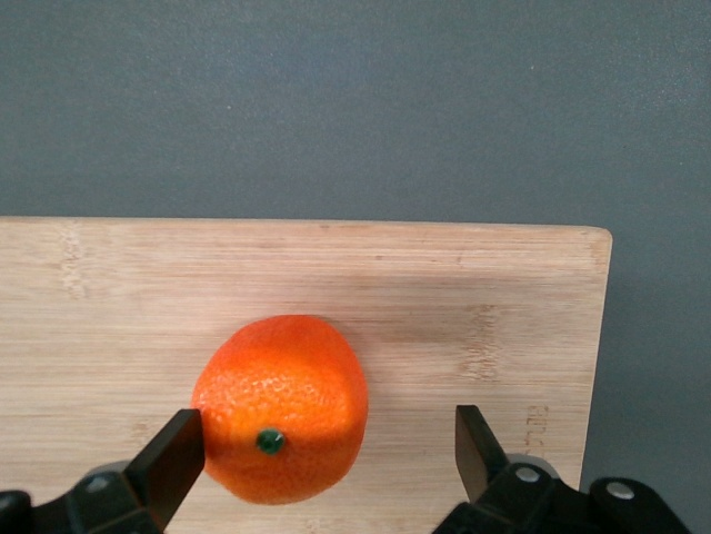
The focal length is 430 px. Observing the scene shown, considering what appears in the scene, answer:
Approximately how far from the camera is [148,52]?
0.606 ft

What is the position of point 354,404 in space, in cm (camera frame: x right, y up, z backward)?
(-0.1, -4.8, -15.5)

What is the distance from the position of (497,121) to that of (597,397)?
14.8cm

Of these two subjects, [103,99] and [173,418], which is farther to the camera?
[103,99]

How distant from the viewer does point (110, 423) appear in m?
0.206

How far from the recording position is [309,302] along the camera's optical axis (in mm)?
196

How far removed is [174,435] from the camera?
0.423 ft

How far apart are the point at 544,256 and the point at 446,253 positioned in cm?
4.4

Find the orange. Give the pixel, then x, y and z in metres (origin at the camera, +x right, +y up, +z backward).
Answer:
(280, 407), at (-0.026, -0.045, -0.142)

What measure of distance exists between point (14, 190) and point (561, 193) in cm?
25.1

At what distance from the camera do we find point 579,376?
20.1 cm

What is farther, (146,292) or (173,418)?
(146,292)

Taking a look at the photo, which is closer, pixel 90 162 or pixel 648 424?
pixel 90 162

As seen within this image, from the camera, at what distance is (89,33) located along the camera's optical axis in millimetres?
183

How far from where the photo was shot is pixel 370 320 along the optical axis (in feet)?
0.647

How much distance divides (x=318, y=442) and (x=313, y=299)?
0.068m

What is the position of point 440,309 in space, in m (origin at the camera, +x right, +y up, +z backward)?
(0.037, -0.017, -0.196)

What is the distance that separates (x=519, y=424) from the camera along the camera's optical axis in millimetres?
206
